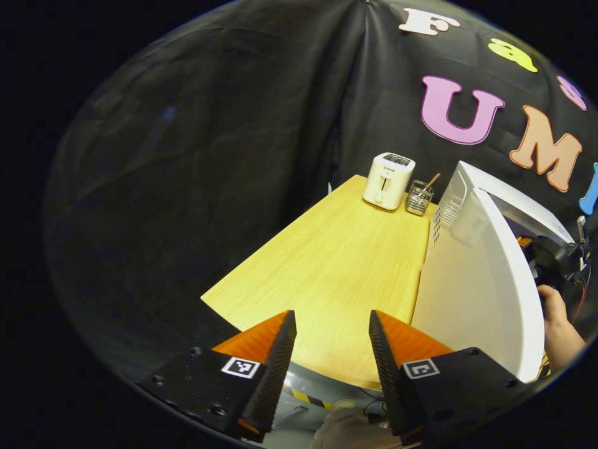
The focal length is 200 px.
camera to the white toaster at 389,181 distance pls
Give it in centimeters. Leave out the unit. -> 52.7
Which is closer: the table at 335,267, point 319,217? -> table at 335,267
In terms of distance to the camera, which is greater: point 220,159 or point 184,131? -> point 220,159
Does point 212,237 fall at a range of less than 40 cm from the camera? Reply YES or NO. -> NO
Point 362,237 — depth? Give it in centimeters. Leave out the unit. -> 45.4
